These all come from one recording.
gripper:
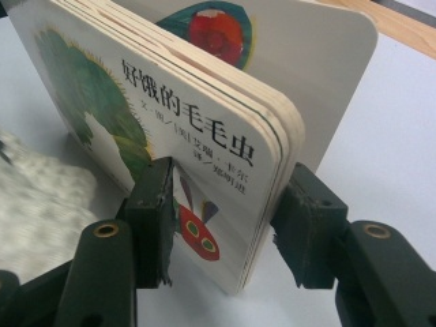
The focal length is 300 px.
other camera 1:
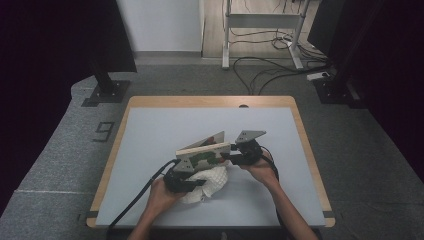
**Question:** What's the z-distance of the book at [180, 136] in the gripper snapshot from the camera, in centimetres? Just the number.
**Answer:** 8.3

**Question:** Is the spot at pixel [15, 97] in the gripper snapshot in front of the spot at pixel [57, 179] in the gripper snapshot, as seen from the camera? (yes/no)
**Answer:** No

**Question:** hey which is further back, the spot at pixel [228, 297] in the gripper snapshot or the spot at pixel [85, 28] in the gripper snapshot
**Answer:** spot at pixel [228, 297] in the gripper snapshot

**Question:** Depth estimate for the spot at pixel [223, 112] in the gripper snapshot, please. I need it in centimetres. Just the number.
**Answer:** 6.4

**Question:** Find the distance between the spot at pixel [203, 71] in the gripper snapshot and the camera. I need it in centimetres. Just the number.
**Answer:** 7.0

